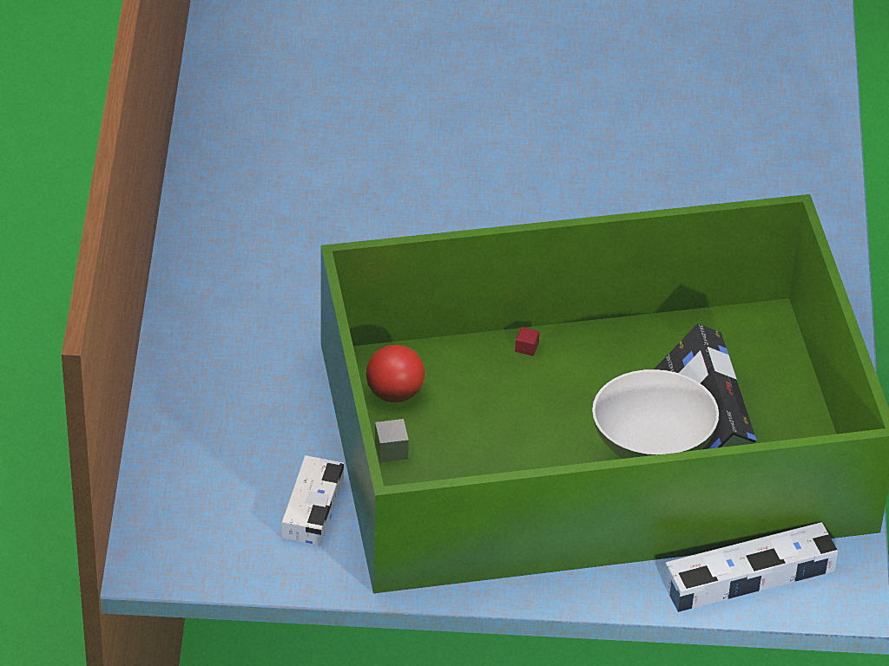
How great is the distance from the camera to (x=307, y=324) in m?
4.092

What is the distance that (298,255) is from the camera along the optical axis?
13.701 feet

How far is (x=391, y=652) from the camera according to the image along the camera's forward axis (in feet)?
16.045

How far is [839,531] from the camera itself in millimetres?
3866

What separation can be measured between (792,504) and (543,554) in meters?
0.291

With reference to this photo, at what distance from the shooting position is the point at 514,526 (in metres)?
3.756

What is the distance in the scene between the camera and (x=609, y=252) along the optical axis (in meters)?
4.026

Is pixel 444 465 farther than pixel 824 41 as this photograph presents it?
No

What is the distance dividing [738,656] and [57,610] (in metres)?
1.010

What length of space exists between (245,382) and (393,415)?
18.8cm

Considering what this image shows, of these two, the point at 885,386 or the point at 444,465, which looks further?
the point at 885,386

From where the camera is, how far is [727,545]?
12.622ft

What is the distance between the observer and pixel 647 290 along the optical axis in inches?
160.89

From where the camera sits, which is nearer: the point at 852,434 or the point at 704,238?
the point at 852,434

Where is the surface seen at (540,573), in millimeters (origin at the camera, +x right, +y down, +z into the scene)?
(110, 277, 3824)

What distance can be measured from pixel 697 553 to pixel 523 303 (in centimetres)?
41.2

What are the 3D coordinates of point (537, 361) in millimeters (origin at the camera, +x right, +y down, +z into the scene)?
(114, 34, 4055)
